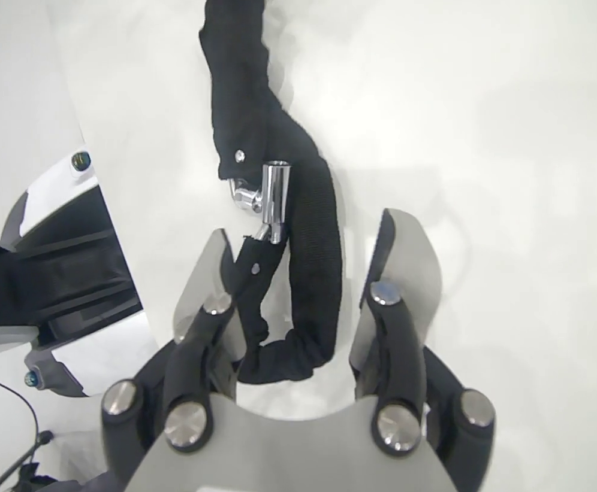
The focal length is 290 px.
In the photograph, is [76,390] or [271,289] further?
[76,390]

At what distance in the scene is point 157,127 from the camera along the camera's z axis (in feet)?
0.704

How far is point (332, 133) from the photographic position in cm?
17.7

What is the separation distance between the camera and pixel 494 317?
6.16 inches

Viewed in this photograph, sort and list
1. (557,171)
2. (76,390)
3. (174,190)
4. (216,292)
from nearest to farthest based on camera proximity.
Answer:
1. (216,292)
2. (557,171)
3. (174,190)
4. (76,390)

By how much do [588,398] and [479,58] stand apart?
189 mm

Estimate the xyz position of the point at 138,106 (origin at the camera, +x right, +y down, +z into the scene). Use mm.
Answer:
(-128, -114, 219)

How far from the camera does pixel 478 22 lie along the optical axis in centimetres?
15.2

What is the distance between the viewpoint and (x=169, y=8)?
0.685ft

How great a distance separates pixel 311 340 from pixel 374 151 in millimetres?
116

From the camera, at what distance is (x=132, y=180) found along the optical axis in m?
0.222

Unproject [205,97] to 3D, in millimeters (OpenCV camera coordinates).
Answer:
(-66, -109, 202)

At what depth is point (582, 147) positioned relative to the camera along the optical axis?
0.464ft

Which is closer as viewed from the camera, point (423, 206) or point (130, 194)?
point (423, 206)

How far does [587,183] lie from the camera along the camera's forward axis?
14.2 cm

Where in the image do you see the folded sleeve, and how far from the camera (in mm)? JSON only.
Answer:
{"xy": [310, 240], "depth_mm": 161}

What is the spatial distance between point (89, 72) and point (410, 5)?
0.869 feet

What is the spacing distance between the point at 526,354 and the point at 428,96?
5.88 inches
